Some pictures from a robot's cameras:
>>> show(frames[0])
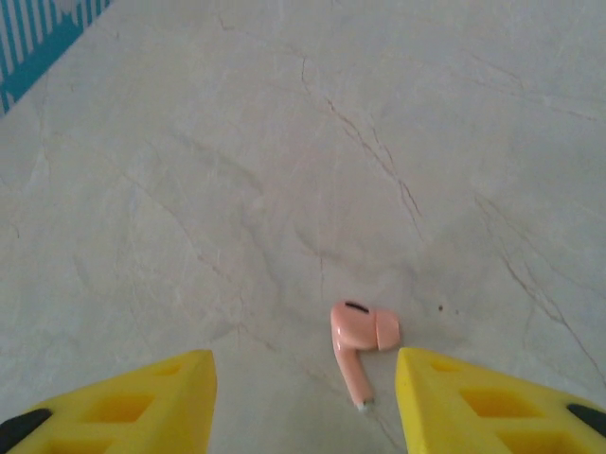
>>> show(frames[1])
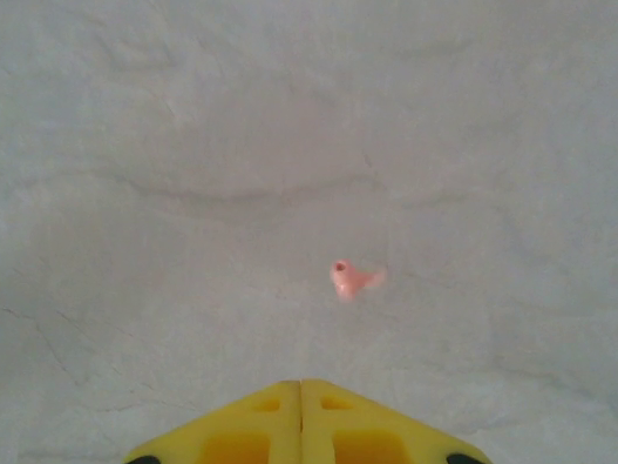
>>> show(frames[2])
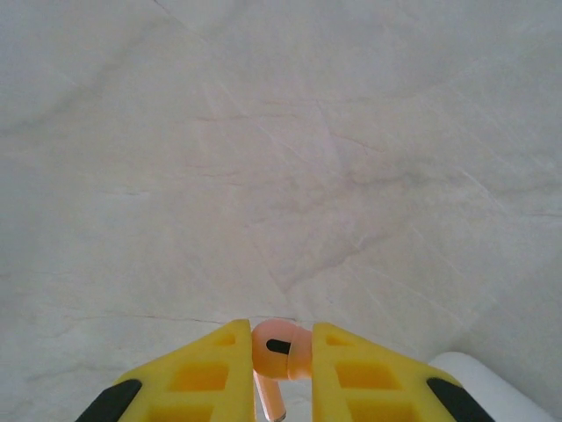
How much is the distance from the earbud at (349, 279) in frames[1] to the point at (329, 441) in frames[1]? 233mm
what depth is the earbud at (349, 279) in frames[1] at 300mm
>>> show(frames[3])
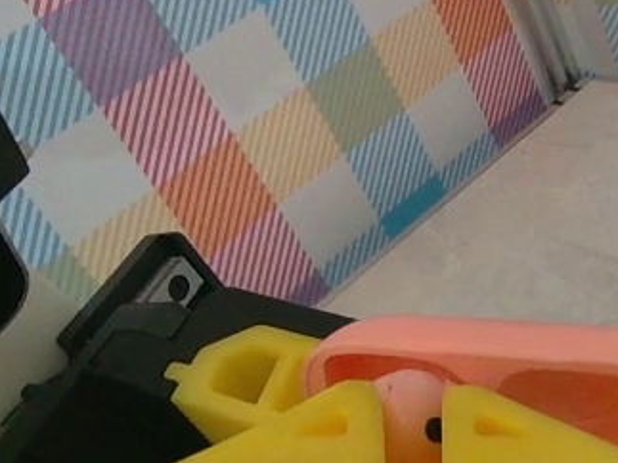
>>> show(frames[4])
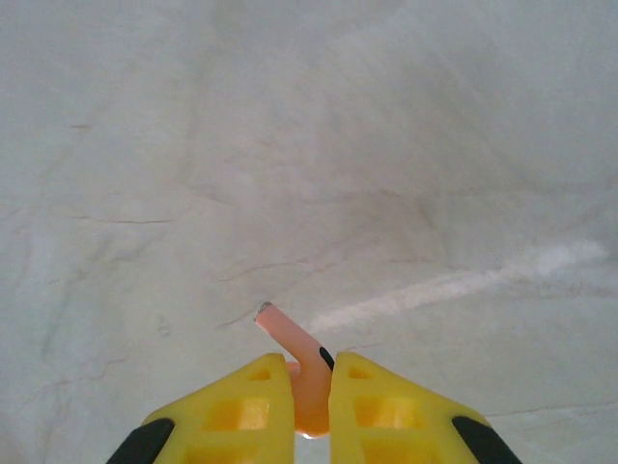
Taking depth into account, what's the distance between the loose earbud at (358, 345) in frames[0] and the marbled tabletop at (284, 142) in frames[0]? 97mm
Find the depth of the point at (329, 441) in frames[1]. 68mm
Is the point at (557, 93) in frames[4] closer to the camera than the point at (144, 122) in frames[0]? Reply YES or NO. YES
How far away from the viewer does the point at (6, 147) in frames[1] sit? 376mm
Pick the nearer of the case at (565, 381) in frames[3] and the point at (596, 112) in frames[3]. The case at (565, 381) in frames[3]
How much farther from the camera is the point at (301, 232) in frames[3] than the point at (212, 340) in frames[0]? 637mm
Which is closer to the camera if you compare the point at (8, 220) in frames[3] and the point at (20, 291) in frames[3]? The point at (20, 291) in frames[3]
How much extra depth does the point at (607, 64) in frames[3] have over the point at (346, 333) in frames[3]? 696mm
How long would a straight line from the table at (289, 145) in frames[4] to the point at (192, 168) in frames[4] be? 40mm
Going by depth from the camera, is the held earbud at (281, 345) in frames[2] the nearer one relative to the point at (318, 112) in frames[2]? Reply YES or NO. YES
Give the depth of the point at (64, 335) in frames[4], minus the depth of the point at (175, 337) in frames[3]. 52mm
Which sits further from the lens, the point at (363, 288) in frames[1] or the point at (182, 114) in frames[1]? The point at (182, 114) in frames[1]
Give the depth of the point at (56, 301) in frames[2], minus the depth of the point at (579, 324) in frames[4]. 130mm
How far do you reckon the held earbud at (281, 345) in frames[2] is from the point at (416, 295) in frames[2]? 105mm
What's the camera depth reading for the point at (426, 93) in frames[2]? 158mm
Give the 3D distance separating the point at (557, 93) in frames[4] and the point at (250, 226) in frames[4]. 104mm
